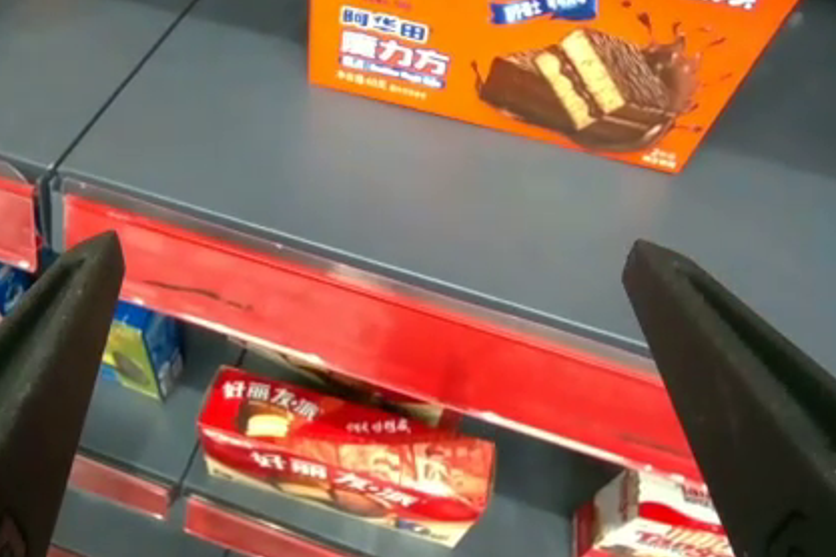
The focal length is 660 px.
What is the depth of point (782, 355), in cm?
8.9
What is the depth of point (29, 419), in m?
0.08
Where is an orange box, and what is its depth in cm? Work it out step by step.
Pixel: (572, 29)
Edges: (311, 44), (764, 44)
Span in the image = 764 - 311 = 453 px
True span ≈ 18.1 cm
Depth = focal length × true span / span in the image = 660 × 18.1 / 453 = 26.4 cm
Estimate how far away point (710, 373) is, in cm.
9.5
